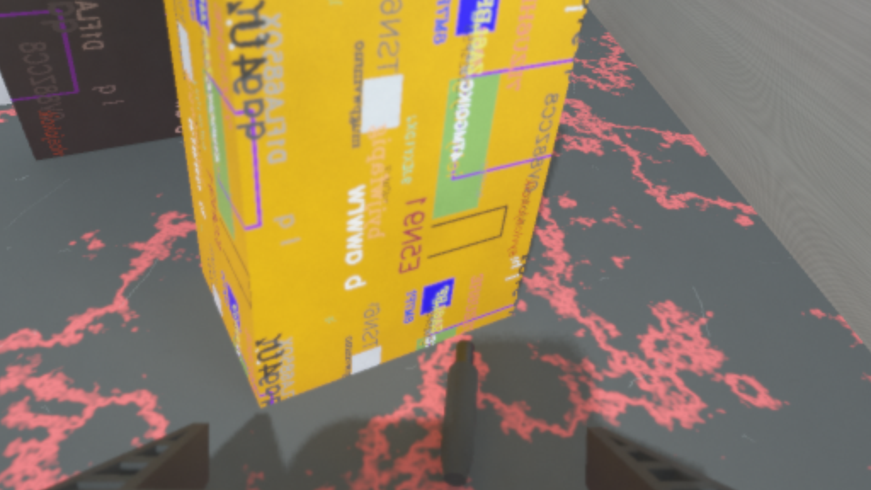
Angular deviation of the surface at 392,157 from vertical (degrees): 0
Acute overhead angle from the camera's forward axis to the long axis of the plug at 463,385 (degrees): 1
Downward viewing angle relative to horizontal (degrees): 38
